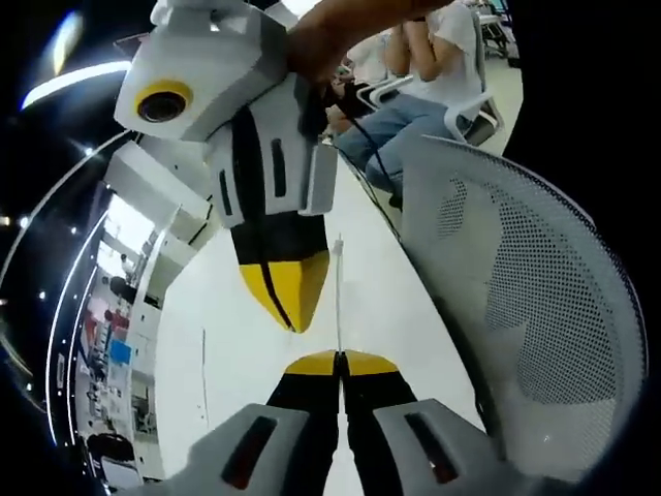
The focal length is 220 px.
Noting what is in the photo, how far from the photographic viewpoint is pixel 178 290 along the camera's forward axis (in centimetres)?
84.8

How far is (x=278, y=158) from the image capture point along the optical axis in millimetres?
92

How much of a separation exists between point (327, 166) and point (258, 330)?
1.328 ft

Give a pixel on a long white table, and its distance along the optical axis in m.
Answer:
(248, 341), 0.410 m

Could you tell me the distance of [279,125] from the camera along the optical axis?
85mm

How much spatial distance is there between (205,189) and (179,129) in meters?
4.927

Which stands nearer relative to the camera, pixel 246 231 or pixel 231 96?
pixel 231 96

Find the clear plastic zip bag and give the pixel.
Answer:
(338, 295)

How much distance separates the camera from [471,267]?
21.0 centimetres

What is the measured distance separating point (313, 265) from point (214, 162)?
0.088 meters

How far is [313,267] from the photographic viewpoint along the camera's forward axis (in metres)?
0.109

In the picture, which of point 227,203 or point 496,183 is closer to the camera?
point 227,203

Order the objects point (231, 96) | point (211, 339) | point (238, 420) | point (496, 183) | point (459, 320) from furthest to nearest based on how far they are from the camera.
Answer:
point (211, 339) > point (459, 320) > point (496, 183) > point (231, 96) > point (238, 420)

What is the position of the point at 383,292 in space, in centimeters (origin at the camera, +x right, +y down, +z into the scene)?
(6.5, 6.1, 30.8)

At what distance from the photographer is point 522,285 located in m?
0.148

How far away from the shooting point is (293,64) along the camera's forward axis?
78 millimetres

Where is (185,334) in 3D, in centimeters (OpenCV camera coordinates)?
(-54.5, 29.8, 60.3)

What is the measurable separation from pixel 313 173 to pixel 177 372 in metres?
0.850

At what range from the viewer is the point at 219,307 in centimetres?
54.0
